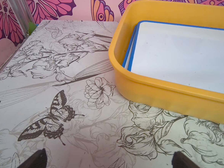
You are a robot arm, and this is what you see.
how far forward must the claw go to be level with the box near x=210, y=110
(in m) About 0.066 m.
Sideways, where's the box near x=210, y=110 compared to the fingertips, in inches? 4.9 in right.
